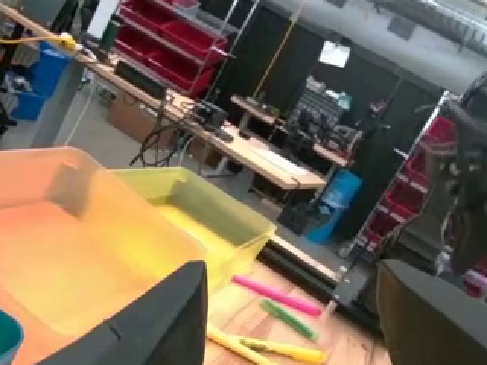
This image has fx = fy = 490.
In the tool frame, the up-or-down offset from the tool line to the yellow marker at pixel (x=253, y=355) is 0.26 meters down.
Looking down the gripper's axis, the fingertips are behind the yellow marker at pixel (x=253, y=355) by 0.32 meters.
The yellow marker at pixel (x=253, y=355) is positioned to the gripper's left.
